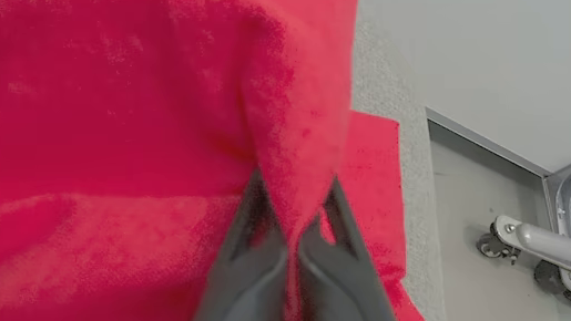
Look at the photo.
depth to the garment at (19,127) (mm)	122
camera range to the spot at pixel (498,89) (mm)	742
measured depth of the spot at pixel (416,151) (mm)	314
